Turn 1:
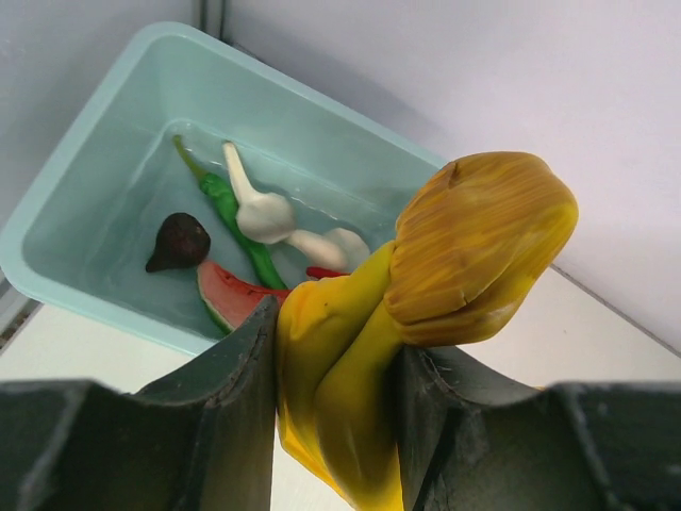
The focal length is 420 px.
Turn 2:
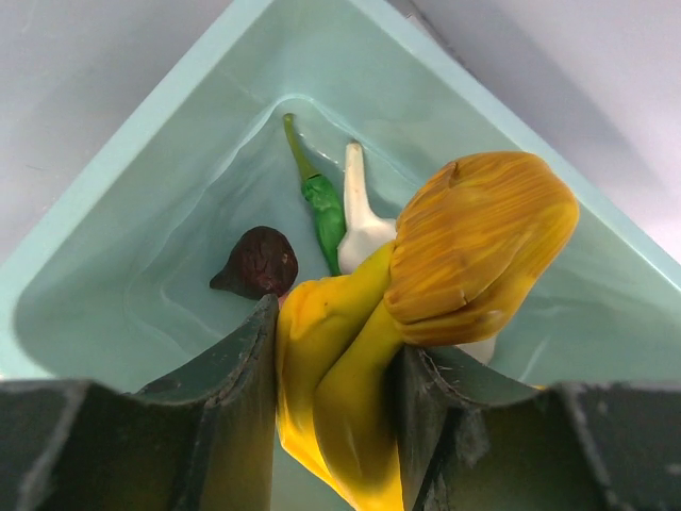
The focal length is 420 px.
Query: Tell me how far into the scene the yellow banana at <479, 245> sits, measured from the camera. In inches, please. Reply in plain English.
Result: The yellow banana at <479, 245> sits about 3.4in away.
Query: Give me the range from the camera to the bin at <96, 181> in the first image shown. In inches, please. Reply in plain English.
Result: Close to 11.7in.
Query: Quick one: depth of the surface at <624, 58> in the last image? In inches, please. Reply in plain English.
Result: It's roughly 10.0in from the lens.
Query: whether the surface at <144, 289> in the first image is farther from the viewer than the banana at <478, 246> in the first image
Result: Yes.
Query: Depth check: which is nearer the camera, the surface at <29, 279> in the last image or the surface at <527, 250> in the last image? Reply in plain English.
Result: the surface at <527, 250> in the last image
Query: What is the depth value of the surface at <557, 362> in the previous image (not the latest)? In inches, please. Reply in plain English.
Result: 20.4in.
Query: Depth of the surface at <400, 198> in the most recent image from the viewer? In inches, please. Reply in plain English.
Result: That's 12.2in.
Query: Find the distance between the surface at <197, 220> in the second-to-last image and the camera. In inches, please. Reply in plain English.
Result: Estimated at 15.2in.
